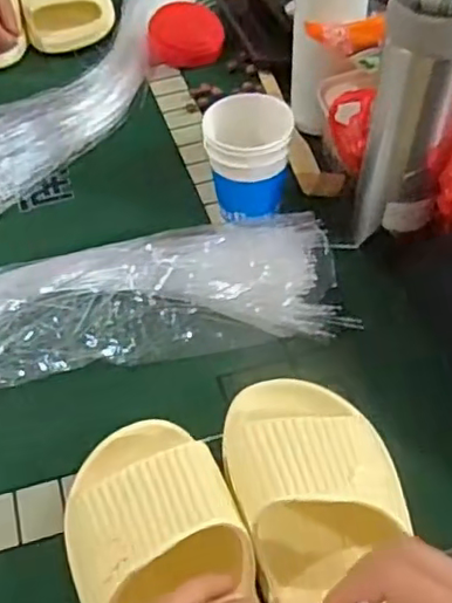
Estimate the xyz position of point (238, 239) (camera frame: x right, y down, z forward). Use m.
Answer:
(0.009, -0.048, 0.541)

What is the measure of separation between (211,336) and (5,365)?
0.16m

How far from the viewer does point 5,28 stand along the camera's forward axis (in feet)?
2.63

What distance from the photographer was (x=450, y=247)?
1.601 ft

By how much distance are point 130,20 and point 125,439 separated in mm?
597

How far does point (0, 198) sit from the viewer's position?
65.6 centimetres

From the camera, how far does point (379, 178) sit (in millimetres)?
544

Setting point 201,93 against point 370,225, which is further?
point 201,93

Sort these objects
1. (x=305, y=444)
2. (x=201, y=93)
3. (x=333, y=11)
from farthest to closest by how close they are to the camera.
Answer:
(x=201, y=93)
(x=333, y=11)
(x=305, y=444)

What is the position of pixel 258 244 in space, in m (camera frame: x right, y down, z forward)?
(0.024, -0.044, 0.538)

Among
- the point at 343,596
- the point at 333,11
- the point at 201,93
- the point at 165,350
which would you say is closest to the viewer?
the point at 343,596

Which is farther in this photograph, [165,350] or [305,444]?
[165,350]

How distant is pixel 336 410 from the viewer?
1.512ft

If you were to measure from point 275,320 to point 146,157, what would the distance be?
269mm

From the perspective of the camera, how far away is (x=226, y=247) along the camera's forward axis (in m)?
0.54

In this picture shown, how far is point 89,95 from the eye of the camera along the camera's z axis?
0.77 metres

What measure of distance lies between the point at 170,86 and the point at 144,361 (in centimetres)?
39.3

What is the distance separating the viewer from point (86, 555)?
385 millimetres

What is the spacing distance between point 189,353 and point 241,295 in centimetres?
5.9

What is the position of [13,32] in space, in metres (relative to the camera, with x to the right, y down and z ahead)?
(-0.249, -0.314, 0.812)

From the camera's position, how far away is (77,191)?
2.224ft

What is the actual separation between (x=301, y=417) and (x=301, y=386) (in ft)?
0.09
